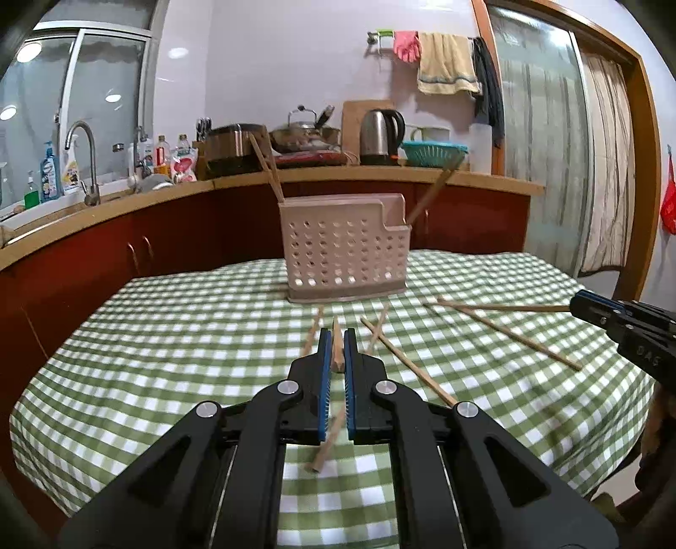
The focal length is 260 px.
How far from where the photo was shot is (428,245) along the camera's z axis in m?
0.762

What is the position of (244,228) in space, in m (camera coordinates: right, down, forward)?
(-0.348, -0.166, 0.915)

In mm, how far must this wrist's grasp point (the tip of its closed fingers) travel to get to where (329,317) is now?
218

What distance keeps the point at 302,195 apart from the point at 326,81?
2.702 ft

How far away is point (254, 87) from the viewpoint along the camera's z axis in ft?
3.930

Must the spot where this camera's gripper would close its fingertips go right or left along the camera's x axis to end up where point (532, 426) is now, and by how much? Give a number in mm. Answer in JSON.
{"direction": "right", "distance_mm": 173}

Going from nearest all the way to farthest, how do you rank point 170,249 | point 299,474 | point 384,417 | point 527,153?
point 384,417
point 299,474
point 170,249
point 527,153

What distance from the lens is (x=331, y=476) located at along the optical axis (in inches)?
5.71

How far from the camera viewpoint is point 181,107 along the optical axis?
1.131m

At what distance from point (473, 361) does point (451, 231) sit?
560 mm

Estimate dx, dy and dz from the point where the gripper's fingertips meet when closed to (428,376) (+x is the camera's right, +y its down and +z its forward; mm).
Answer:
(88, 66, 99)

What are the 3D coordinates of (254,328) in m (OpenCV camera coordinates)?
(-0.110, 0.073, 0.324)

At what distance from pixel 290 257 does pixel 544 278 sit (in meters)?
0.511

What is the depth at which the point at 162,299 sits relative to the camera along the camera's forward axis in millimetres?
398

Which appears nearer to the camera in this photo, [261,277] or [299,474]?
[299,474]

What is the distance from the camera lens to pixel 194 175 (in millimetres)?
1025

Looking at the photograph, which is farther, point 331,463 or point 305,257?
point 305,257

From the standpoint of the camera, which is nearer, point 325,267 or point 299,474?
point 299,474

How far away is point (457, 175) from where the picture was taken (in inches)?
25.24

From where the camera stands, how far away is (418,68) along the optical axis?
3.077 feet

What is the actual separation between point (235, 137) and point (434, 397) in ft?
3.663

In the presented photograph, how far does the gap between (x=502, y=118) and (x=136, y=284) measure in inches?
57.50

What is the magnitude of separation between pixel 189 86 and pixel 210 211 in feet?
3.541

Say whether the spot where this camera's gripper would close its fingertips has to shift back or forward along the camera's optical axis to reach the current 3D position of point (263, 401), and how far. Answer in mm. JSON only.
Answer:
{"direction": "back", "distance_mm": 67}

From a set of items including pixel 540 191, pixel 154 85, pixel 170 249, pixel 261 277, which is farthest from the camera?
pixel 154 85

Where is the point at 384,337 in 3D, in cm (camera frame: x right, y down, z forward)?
(5.4, 7.5, 29.7)

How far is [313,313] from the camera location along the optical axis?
1.164 ft
